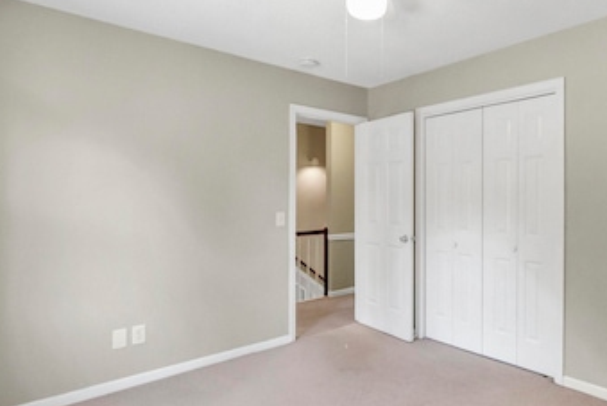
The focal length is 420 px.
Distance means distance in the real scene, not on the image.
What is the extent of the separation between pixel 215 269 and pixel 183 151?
96 cm

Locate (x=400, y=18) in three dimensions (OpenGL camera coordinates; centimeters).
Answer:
(67, 123, -271)

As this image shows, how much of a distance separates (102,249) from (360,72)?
250cm

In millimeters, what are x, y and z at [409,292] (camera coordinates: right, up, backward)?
(1008, -825, -3758)

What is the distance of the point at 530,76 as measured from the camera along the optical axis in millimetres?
2812

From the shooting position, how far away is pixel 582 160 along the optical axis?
248 cm

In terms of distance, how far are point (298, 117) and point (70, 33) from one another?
1872 millimetres

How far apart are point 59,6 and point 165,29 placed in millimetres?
578

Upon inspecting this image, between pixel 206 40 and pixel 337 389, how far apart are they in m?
2.74

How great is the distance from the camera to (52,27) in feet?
10.2

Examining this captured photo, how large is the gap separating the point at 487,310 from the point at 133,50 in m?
3.29

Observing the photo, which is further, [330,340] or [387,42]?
[330,340]

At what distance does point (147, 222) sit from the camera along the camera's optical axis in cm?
337

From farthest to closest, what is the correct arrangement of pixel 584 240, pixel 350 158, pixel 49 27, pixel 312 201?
1. pixel 312 201
2. pixel 350 158
3. pixel 49 27
4. pixel 584 240

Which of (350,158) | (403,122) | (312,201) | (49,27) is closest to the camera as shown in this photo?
(49,27)

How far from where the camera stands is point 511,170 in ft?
9.77

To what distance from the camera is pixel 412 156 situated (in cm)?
376

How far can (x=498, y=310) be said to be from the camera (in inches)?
122

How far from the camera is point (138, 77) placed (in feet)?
11.0

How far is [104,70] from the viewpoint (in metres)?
3.24

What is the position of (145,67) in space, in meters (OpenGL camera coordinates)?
(-1.05, 0.98, -3.38)

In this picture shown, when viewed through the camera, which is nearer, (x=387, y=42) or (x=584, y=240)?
(x=584, y=240)

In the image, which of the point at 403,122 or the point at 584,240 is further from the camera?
the point at 403,122
